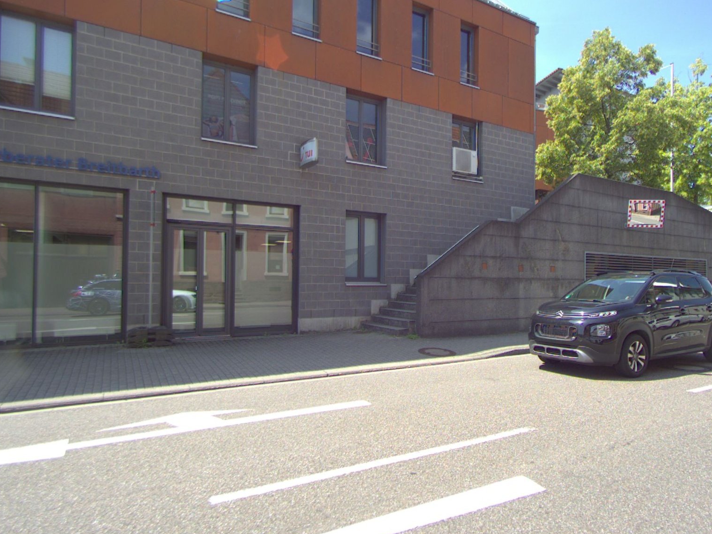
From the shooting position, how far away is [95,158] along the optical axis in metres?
9.15

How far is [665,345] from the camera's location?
23.3 feet

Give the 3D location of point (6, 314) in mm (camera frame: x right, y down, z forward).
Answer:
(-6331, 832, 8807)

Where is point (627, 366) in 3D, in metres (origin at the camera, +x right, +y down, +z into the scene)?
(4.43, 1.55, 7.22)

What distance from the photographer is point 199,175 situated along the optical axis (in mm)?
10047

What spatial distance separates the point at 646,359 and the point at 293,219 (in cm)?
784

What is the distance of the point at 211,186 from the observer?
1019 centimetres

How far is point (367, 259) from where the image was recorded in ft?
40.6

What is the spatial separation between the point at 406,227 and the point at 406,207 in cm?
55

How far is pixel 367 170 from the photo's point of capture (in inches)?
472

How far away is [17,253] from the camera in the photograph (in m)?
8.90

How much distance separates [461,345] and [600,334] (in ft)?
9.38

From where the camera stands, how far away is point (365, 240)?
12.4 meters

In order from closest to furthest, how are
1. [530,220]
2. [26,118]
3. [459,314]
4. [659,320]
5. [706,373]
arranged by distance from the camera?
1. [706,373]
2. [659,320]
3. [26,118]
4. [459,314]
5. [530,220]

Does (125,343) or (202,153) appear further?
(202,153)

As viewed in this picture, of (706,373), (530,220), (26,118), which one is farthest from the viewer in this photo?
(530,220)

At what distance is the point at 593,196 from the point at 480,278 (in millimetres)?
5044

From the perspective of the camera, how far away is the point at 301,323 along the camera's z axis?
11.1 meters

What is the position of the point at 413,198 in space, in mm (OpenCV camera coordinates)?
(1600, -1819, 12661)

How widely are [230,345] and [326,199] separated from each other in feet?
14.2

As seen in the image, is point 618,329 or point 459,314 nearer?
point 618,329

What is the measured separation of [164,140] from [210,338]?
13.3 ft
